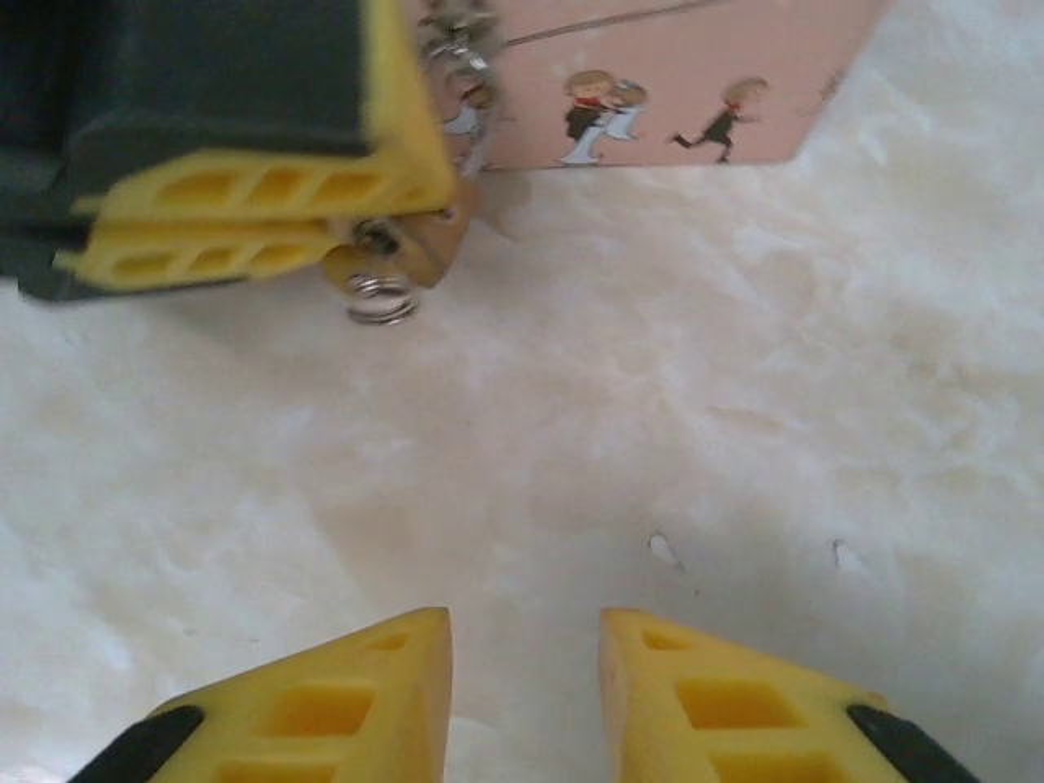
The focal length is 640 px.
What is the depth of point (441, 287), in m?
0.200
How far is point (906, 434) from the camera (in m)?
0.189
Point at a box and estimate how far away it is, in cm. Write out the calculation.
Position in the image: (614, 82)
Edge pixels: (504, 84), (837, 84)
Span in pixels = 837 - 504 = 333 px
Actual span ≈ 10.1 cm
Depth = focal length · actual span / span in pixels = 640 · 10.1 / 333 = 19.4 cm
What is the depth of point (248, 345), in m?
0.190
